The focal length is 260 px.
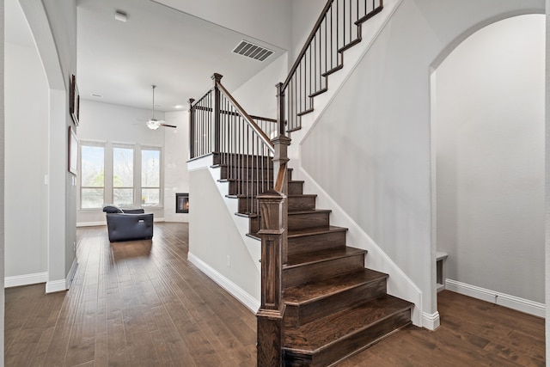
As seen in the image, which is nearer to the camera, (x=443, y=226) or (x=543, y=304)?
(x=543, y=304)

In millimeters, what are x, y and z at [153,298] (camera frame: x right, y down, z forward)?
(-1317, 1247, 2818)

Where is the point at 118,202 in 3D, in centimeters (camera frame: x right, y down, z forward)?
(-522, 63, 866)

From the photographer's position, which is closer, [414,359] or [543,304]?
[414,359]

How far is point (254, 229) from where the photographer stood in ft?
8.63

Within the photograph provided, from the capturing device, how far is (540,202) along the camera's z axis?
8.00 ft

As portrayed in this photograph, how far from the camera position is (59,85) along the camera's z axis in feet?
9.53

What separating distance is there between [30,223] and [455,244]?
5.30 m

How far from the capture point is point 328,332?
1899 millimetres

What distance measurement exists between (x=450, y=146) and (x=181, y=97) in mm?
7226

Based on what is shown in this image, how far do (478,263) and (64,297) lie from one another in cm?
453

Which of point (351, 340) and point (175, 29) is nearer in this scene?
point (351, 340)

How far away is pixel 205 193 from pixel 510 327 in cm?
354

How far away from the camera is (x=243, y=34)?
4461 millimetres

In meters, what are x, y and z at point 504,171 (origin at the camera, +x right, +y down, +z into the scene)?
(2.34, -0.12, 2.66)

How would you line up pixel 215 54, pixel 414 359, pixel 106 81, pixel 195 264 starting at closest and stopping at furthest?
pixel 414 359, pixel 195 264, pixel 215 54, pixel 106 81

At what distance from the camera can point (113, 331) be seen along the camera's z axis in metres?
2.18

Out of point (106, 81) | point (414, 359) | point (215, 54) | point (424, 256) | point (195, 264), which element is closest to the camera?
point (414, 359)

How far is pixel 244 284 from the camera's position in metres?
2.74

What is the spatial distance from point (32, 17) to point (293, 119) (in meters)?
3.38

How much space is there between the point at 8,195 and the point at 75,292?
60.8 inches

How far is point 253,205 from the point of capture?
2.81 m

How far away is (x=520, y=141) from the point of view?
2.56 metres
